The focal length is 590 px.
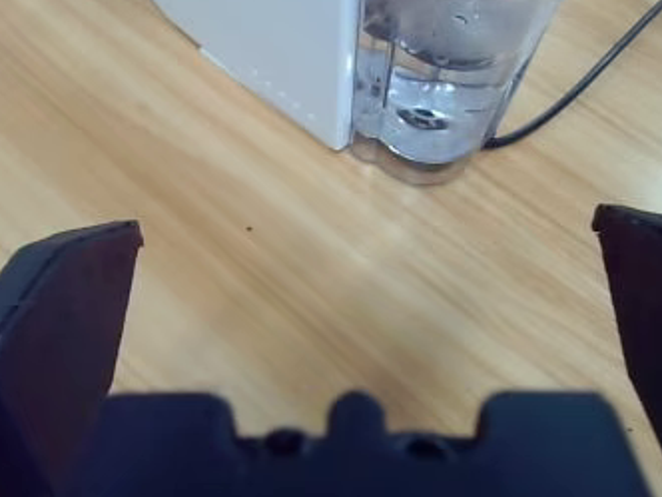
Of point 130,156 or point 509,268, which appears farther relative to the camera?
point 130,156

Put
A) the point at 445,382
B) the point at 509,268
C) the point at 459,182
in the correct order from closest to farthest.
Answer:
the point at 445,382
the point at 509,268
the point at 459,182

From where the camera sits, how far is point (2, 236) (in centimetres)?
33.8

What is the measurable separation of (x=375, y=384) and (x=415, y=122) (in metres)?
0.140

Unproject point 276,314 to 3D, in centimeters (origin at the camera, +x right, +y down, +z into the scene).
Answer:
(-3.0, 3.6, 32.1)

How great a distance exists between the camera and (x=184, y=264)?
0.333m

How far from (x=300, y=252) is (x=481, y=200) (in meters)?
0.115

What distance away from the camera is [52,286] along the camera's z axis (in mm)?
89

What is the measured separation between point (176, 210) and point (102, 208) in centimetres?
4.2

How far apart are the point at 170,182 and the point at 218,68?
3.62 inches

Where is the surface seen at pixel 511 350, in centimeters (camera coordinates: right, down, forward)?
(9.7, 5.5, 31.5)

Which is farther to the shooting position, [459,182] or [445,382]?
[459,182]

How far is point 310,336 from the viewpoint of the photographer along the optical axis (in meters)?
0.316

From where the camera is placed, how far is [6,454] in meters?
0.080

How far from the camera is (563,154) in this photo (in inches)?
14.74

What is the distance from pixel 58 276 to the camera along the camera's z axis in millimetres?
91

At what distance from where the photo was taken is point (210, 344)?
31.2cm

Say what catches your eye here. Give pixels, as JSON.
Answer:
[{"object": "dark power cable", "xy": [645, 22]}]
